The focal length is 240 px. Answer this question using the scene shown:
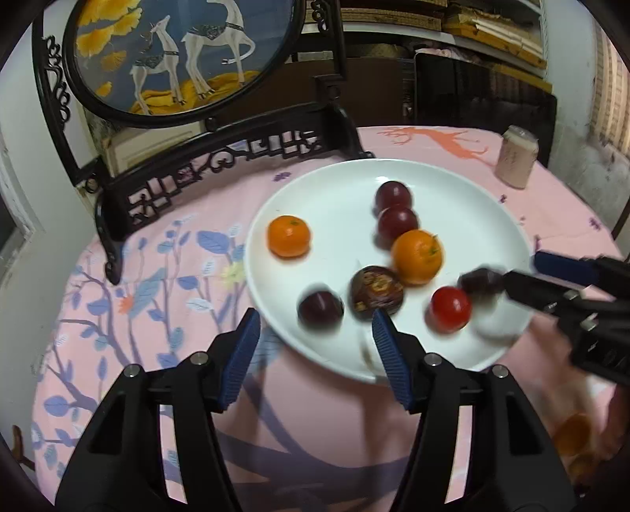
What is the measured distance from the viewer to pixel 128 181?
0.761 ft

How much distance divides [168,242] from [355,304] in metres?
0.225

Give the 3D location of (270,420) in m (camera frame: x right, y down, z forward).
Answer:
(-0.028, 0.108, 0.123)

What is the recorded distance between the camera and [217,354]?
0.261ft

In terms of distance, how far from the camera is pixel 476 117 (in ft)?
5.101

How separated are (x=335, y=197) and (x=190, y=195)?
216 millimetres

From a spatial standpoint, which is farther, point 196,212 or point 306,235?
point 196,212

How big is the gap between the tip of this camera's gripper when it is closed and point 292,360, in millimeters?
48

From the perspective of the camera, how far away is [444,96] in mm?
1702

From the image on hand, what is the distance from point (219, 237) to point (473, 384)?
25.2cm

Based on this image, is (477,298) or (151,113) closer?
(477,298)

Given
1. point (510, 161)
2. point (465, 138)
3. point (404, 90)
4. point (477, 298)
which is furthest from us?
point (404, 90)

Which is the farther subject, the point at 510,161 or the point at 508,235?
the point at 510,161

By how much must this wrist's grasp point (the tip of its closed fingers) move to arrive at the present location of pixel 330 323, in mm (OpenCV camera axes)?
(11, 13, 20)

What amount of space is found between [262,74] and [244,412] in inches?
13.66

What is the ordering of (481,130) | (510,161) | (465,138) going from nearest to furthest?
1. (510,161)
2. (465,138)
3. (481,130)

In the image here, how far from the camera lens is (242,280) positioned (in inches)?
7.96

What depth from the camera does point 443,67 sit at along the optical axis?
1.614m

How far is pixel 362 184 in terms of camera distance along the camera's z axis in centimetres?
27.4

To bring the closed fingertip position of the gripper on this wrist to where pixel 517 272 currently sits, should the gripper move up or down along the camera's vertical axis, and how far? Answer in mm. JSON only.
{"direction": "up", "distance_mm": 22}

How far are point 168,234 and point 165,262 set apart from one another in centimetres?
4.5

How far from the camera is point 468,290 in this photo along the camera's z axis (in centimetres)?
14.9

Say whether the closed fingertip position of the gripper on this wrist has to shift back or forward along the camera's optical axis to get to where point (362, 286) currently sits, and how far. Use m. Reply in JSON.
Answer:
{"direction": "forward", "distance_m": 0.029}

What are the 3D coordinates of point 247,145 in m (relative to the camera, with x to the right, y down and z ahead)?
(-0.090, -0.140, 0.295)

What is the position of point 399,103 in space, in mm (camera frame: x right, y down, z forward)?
(369, -636, 868)

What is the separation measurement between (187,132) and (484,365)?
114.0 cm

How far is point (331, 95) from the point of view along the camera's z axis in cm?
30.0
